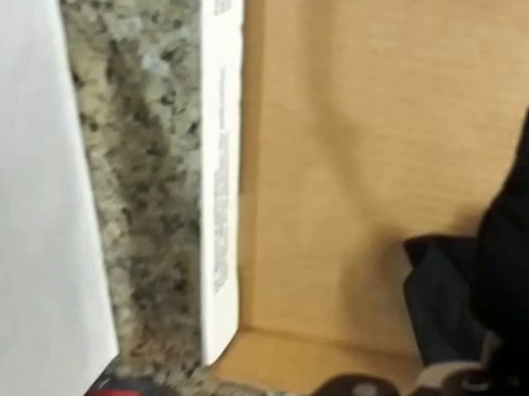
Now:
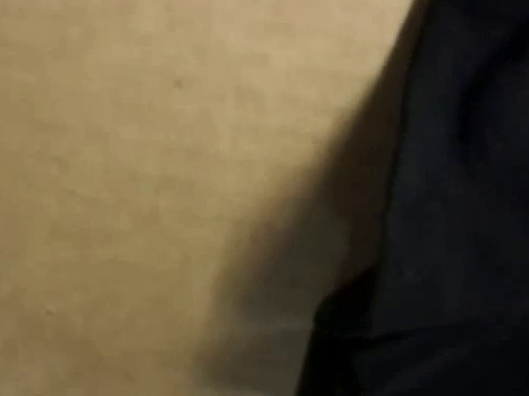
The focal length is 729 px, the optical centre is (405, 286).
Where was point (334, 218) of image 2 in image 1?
out of view
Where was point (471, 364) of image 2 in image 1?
out of view
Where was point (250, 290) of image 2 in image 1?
out of view
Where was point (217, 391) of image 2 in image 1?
out of view
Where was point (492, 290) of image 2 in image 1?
out of view
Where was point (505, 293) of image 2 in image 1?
out of view
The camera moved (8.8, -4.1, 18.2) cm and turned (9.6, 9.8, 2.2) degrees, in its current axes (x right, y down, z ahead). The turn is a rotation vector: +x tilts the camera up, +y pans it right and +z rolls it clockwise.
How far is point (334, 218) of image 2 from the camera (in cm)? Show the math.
Same point in image 1: out of view, so can't triangulate
Depth ≈ 14.8 cm
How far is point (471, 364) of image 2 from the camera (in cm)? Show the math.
Same point in image 1: out of view, so can't triangulate
Depth ≈ 15.3 cm
